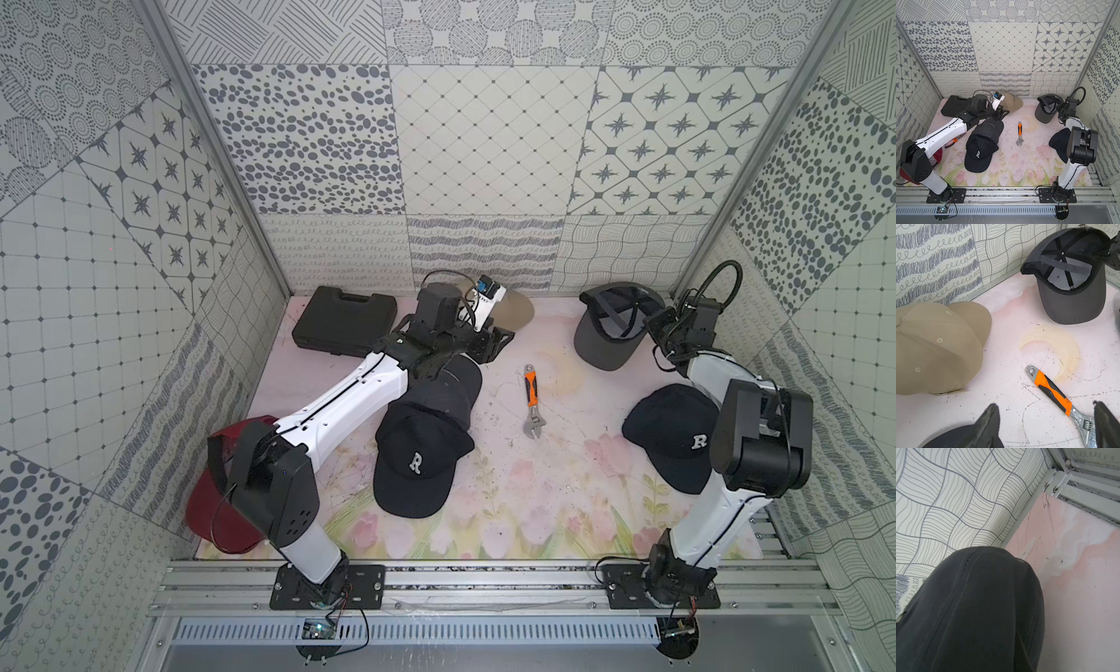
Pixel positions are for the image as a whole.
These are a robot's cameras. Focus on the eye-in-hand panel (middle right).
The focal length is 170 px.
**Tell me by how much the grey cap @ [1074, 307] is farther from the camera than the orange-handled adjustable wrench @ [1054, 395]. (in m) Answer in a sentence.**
Relative to the camera, the grey cap @ [1074, 307] is deeper than the orange-handled adjustable wrench @ [1054, 395] by 0.059 m.

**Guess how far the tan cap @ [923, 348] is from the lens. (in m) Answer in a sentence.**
In camera coordinates, the tan cap @ [923, 348] has a depth of 0.320 m.

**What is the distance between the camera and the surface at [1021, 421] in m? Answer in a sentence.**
In this image, the depth of the surface at [1021, 421] is roughly 0.338 m.

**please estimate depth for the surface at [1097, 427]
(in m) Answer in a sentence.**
The image puts the surface at [1097, 427] at a depth of 0.089 m.

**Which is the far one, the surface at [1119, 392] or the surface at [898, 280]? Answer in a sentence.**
Of the pair the surface at [1119, 392] and the surface at [898, 280], the one farther out is the surface at [898, 280].

